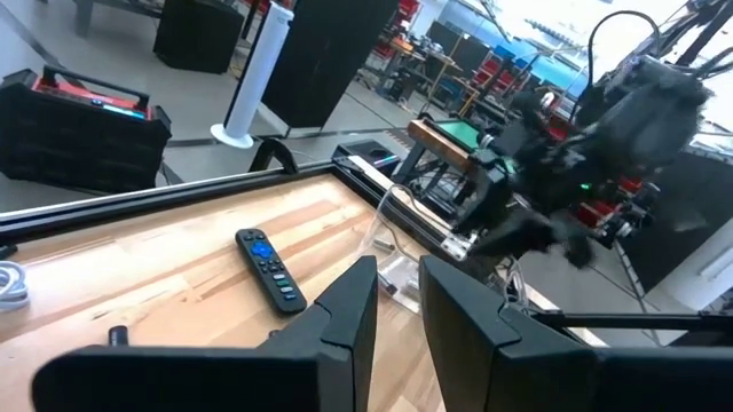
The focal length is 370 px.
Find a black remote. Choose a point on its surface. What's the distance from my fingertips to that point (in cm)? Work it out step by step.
Where the fingertips would meet: pixel (403, 273), depth: about 11.0 cm
Black remote: pixel (266, 263), depth: about 46.0 cm
Ahead = object depth - fingertip depth = 46.0 - 11.0 = 35.0 cm
Right of the fingertips: about -13.7 cm
Down from the fingertips: about 4.9 cm
Distance = sqrt(ahead^2 + right^2 + down^2) = sqrt(35.0^2 + (-13.7)^2 + 4.9^2) = 37.9 cm
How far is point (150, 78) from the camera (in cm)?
283.3
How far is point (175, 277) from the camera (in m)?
0.40
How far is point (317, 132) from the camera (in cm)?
363.9
